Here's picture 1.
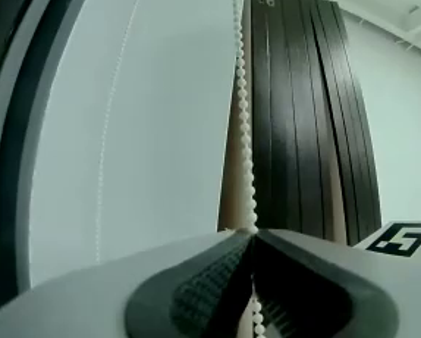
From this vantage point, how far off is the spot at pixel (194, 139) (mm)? 291
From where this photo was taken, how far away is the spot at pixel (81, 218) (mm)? 272
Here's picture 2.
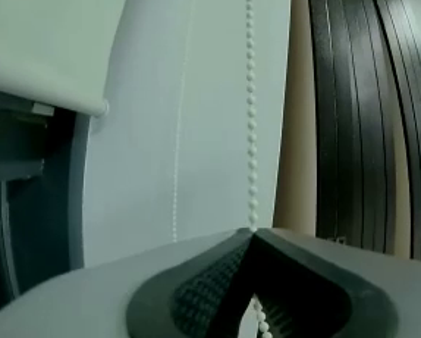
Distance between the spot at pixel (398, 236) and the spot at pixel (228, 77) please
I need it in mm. 535
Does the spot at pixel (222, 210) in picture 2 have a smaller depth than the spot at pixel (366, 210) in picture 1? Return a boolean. True
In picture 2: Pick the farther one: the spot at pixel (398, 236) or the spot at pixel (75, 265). spot at pixel (398, 236)
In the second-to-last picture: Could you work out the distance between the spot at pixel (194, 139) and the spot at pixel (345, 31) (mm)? 621
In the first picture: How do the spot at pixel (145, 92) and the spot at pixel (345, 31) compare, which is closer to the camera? spot at pixel (145, 92)
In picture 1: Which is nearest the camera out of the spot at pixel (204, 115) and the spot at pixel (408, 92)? spot at pixel (204, 115)
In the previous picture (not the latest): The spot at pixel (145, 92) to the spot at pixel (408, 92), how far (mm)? 2564
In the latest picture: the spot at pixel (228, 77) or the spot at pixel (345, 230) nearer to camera spot at pixel (228, 77)
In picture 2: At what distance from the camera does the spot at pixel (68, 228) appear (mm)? 263
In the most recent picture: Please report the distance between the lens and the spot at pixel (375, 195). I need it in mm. 413
